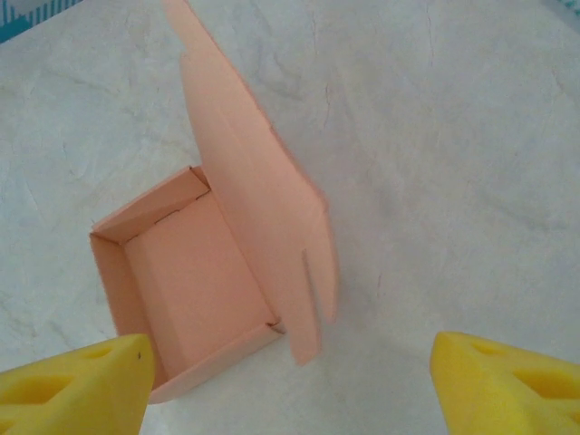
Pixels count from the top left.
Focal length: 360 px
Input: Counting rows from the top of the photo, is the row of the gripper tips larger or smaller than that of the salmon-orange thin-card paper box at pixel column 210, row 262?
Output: Larger
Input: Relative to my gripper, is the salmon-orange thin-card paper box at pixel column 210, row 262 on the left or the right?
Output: Left
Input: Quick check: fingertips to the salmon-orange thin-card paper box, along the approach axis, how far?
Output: 0.191 m
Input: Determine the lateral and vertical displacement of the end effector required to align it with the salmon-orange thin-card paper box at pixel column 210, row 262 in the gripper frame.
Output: 0.067 m left / 0.097 m down
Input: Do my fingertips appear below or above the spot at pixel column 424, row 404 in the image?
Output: Above
